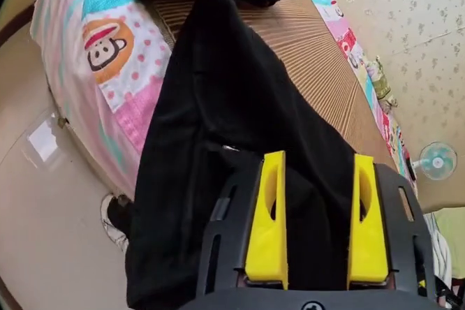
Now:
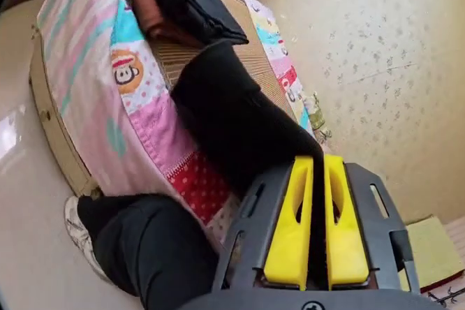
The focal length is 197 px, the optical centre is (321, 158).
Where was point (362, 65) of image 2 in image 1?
[429, 25]
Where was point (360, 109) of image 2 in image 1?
[429, 76]
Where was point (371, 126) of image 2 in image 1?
[441, 95]
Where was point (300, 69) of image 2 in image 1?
[359, 31]
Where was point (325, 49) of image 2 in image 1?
[385, 7]
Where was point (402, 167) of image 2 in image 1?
out of view
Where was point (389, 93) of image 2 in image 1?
[461, 56]
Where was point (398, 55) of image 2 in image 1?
out of view
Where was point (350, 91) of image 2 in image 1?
[417, 54]
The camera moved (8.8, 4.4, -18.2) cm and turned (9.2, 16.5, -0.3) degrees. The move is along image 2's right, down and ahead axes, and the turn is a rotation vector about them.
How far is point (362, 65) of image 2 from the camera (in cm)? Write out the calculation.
Match in image 1: (429, 25)
Lens distortion: too large to triangulate
Depth by eye: about 212.3 cm
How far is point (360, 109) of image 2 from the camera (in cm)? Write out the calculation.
Match in image 1: (429, 76)
Lens distortion: too large to triangulate
Depth by eye: about 236.9 cm
